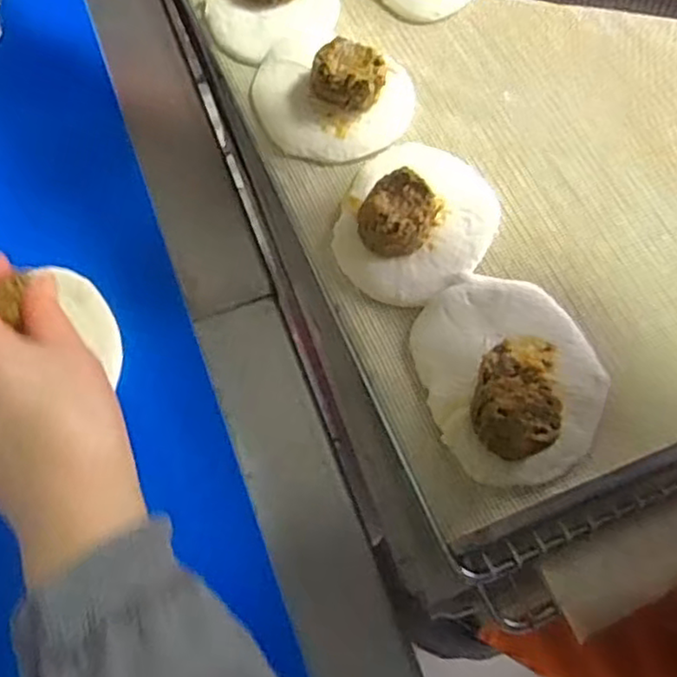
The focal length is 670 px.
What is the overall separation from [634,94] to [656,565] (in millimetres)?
270

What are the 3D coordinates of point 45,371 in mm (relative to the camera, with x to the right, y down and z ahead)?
(-123, 14, 274)

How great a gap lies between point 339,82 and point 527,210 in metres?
0.13

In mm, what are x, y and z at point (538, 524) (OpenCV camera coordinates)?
(94, 88, 337)

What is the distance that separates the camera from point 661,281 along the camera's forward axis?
0.39m

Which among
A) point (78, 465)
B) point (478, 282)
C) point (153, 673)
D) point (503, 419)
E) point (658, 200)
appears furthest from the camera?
point (658, 200)

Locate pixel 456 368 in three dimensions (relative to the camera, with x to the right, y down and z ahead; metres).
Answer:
(0.059, 0.015, 0.351)

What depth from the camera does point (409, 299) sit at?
1.189ft

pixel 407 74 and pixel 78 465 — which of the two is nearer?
pixel 78 465

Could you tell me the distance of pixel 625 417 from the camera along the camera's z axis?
1.161 ft

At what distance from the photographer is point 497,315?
0.36 metres

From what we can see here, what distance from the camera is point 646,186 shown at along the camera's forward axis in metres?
0.41

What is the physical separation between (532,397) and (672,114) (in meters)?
0.22

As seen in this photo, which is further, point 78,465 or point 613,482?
point 613,482

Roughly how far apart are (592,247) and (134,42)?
33.5 centimetres

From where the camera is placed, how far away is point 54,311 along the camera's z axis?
0.31 metres

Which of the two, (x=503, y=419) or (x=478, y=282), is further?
(x=478, y=282)

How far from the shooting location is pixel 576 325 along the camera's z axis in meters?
0.37

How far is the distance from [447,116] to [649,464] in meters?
0.22

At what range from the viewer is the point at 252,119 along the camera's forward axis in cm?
39.1

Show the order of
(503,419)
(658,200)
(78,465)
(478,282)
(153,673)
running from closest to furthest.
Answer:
(153,673) < (78,465) < (503,419) < (478,282) < (658,200)

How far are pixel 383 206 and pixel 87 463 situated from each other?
0.635 feet

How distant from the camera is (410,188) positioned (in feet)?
1.18
